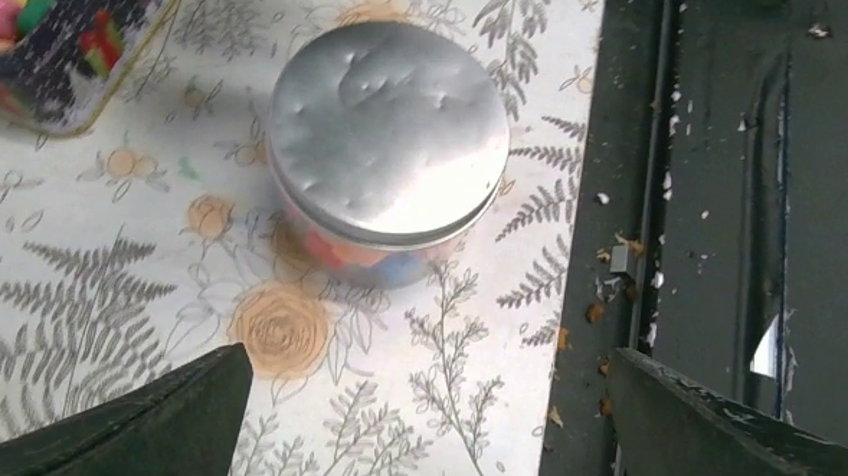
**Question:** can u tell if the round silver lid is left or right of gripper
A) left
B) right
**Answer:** A

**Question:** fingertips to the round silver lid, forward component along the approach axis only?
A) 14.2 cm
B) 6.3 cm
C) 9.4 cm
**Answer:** C

